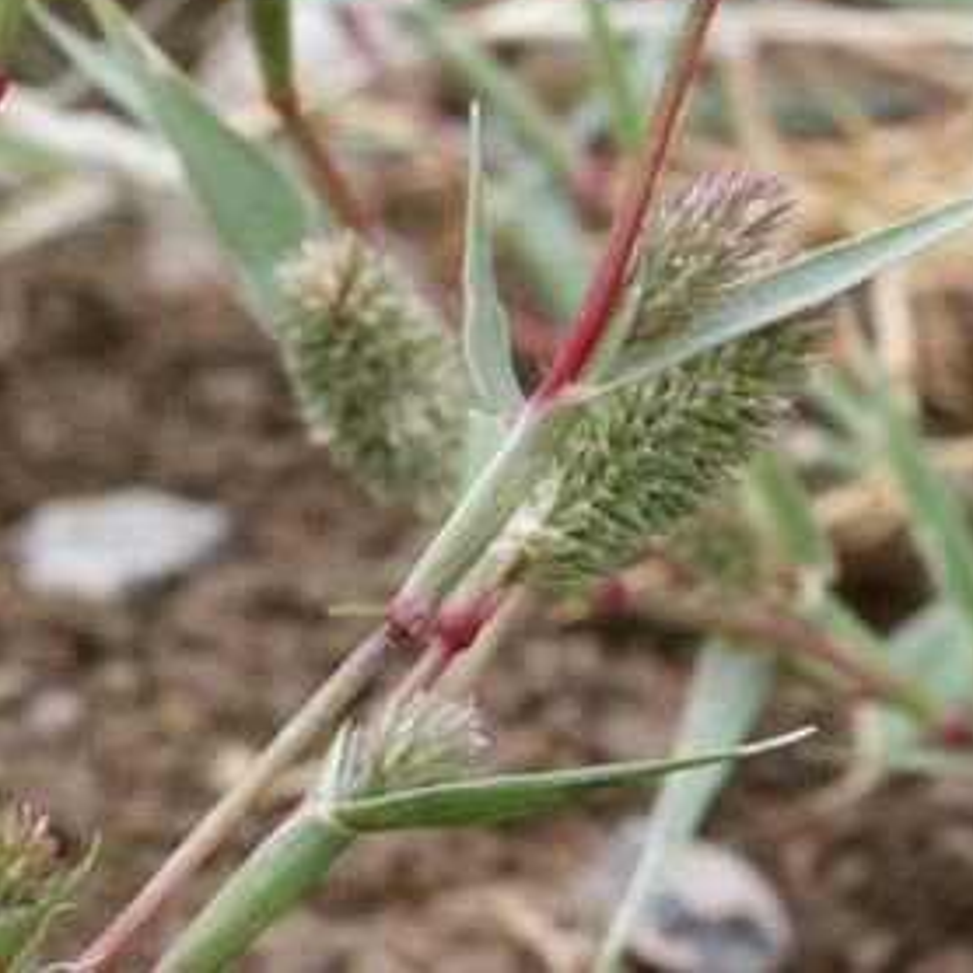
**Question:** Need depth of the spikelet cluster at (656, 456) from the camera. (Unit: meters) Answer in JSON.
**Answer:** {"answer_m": 0.304}

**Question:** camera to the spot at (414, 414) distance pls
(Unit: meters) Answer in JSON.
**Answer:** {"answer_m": 0.343}

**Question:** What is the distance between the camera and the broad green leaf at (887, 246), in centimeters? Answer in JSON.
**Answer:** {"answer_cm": 30.3}

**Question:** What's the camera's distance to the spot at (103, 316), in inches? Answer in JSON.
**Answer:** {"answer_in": 19.0}

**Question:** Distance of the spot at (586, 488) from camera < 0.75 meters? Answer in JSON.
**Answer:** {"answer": true}

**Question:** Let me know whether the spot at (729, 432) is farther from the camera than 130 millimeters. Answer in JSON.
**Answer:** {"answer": true}

